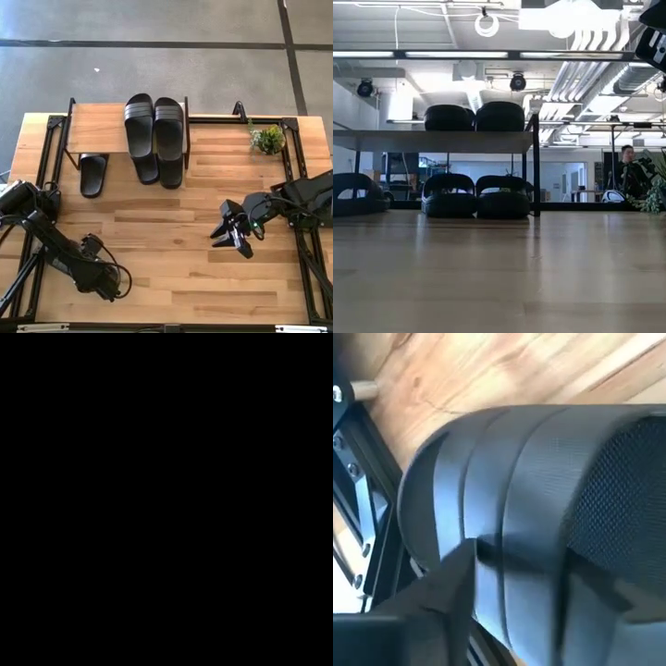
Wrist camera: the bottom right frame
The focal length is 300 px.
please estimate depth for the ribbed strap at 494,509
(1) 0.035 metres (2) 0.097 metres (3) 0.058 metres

2

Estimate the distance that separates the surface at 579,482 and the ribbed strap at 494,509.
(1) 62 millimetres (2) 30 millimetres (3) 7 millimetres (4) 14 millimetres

2

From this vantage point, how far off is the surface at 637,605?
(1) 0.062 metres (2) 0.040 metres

1

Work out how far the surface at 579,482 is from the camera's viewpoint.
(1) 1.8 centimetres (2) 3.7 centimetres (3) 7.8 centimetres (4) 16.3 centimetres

3

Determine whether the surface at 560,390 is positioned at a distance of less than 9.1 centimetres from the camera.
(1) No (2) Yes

1

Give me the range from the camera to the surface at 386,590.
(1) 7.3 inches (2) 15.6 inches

1

